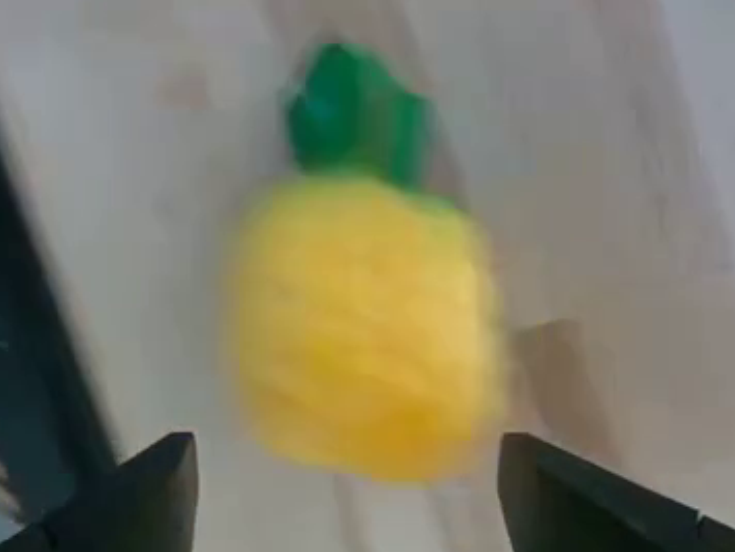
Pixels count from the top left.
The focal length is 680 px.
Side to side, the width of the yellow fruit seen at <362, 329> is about 0.05 metres.
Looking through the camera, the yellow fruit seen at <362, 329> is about 0.12 metres away.
